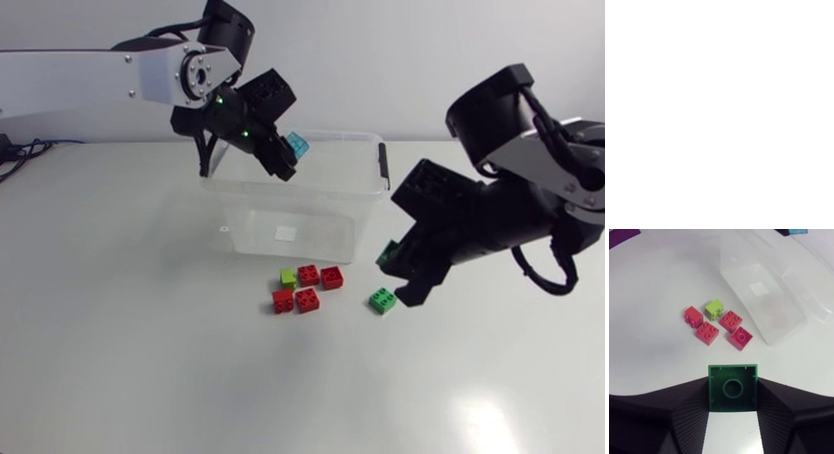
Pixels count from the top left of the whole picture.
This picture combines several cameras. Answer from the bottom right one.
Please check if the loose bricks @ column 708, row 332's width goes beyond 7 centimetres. No
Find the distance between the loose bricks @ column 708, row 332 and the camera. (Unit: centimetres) 27.1
